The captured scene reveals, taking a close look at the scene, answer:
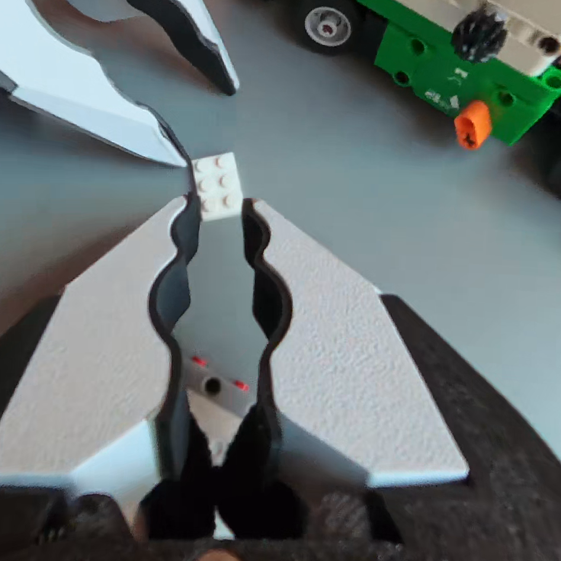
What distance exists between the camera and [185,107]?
184 mm

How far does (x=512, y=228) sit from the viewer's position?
0.594ft

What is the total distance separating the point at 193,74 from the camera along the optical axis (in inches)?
7.39

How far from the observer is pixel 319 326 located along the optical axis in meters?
0.090

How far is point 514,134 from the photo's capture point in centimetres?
16.7

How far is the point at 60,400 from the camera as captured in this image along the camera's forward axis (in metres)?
0.071

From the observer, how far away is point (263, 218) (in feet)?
0.391
